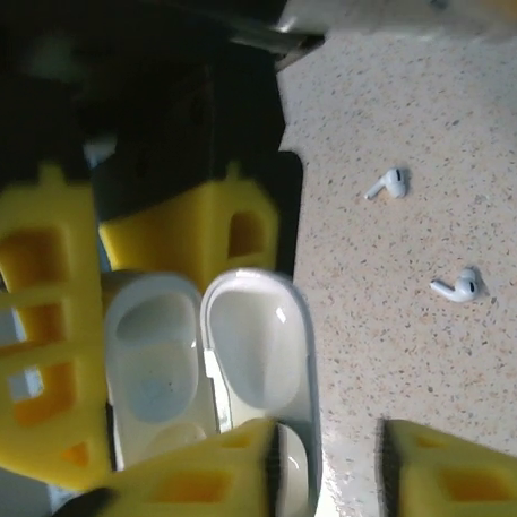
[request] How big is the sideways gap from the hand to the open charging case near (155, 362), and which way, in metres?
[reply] It's 0.035 m to the left.
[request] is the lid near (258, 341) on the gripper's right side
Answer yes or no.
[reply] no
